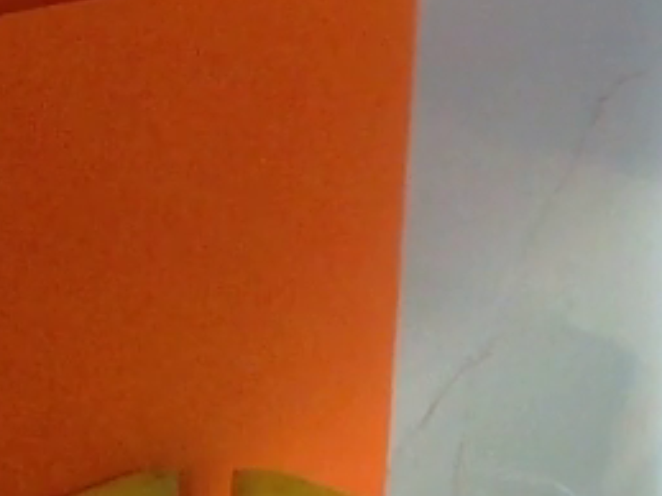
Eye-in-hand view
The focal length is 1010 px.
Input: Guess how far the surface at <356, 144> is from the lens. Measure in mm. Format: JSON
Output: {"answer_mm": 110}
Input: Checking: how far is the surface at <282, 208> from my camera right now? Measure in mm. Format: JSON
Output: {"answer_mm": 102}
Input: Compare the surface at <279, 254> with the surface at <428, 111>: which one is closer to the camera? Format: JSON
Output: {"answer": "surface at <279, 254>"}
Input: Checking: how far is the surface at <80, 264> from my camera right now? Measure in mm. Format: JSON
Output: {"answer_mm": 81}
